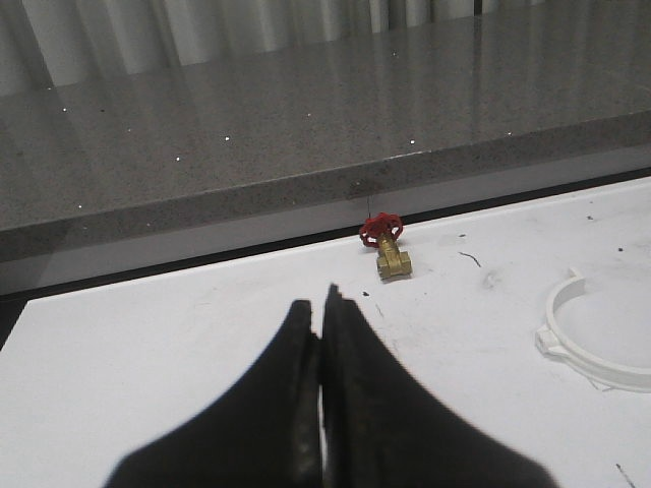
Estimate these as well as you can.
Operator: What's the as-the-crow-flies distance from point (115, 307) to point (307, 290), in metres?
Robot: approximately 0.216 m
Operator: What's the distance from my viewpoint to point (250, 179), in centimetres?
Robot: approximately 57.4 cm
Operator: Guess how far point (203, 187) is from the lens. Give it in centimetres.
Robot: approximately 57.3 cm
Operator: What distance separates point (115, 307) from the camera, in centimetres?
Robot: approximately 55.8 cm
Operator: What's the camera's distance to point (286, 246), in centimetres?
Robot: approximately 61.6 cm
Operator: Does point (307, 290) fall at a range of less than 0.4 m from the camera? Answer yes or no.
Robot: no
